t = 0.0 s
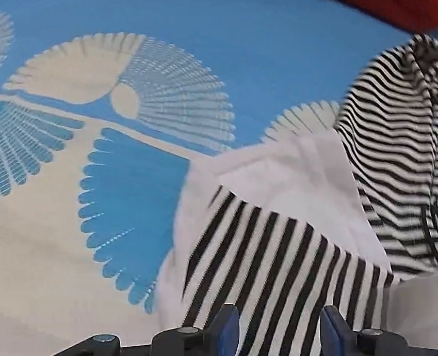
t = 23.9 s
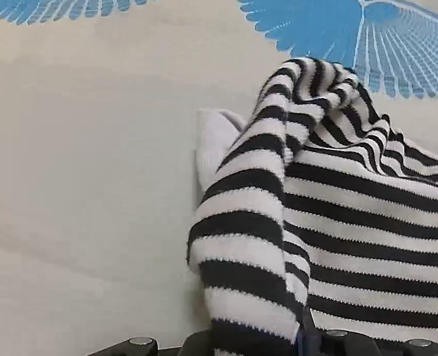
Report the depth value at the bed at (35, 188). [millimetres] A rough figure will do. 236 mm
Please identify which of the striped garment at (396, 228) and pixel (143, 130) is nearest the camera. The striped garment at (396, 228)
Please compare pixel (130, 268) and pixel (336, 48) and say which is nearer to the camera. Pixel (130, 268)
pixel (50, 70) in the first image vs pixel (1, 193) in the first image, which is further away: Pixel (50, 70) in the first image
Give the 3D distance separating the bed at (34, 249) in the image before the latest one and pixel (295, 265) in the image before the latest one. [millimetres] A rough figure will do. 230 mm
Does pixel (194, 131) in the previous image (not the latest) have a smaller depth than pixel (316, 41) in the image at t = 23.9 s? No
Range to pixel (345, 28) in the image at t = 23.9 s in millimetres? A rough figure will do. 329 mm
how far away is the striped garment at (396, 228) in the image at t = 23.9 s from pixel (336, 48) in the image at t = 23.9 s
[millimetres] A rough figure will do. 186 mm
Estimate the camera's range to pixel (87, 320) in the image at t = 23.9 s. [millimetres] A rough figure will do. 202 mm
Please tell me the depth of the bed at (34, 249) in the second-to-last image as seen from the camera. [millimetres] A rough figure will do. 304 mm
